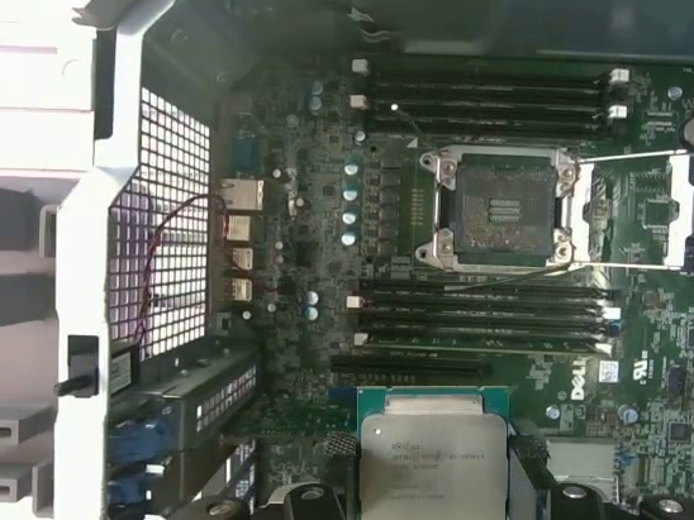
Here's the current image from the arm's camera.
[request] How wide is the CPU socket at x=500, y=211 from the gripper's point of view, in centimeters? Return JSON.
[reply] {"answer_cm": 8.0}
